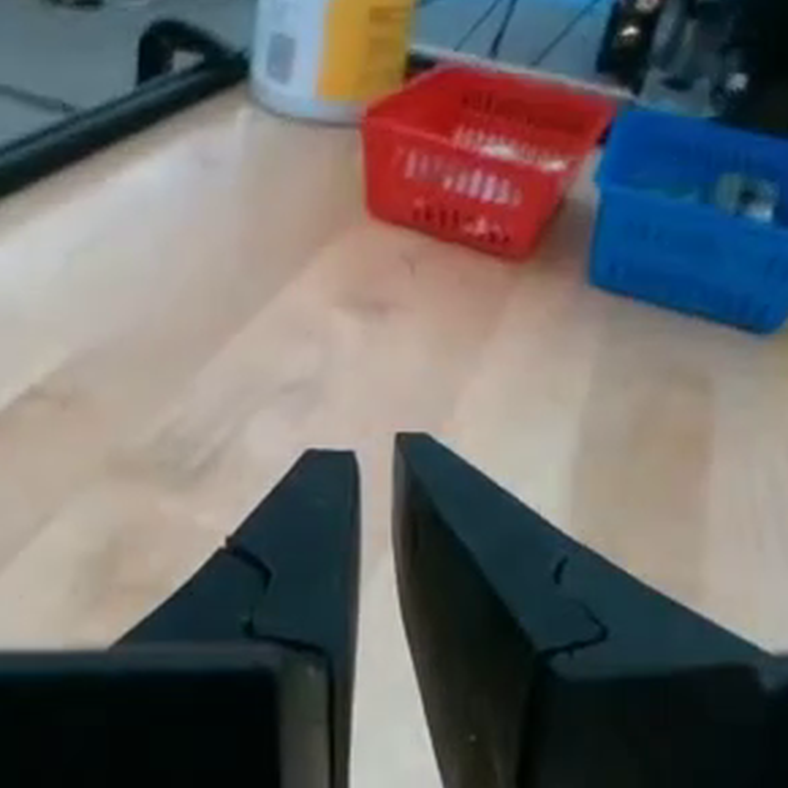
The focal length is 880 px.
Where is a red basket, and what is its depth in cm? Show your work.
Position in the image: (482, 164)
Edges: (364, 120), (570, 181)
Apparent span = sqrt((570 - 364)^2 + (181 - 120)^2) = 215 px
Physical span ≈ 10.8 cm
Depth = focal length * physical span / apparent span = 880 * 10.8 / 215 = 44.2 cm
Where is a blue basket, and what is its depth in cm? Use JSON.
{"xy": [724, 264], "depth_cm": 40.3}
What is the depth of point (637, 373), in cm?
37.8
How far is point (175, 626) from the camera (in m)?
0.06
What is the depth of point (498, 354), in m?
0.38
